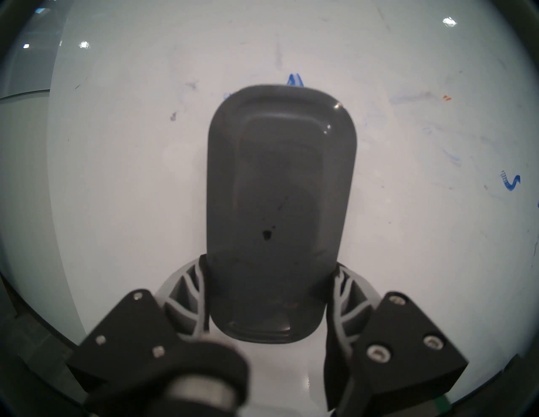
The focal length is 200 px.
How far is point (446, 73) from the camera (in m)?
0.08
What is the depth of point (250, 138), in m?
0.08
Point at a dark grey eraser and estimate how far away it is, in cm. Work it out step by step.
Location: (281, 203)
Edge pixels: (206, 212), (345, 216)
Span in pixels = √((345 - 206)² + (216 - 212)²) = 139 px
Actual span ≈ 6.3 cm
Depth = focal length × actual span / span in pixels = 200 × 6.3 / 139 = 9.1 cm
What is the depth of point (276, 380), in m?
0.15
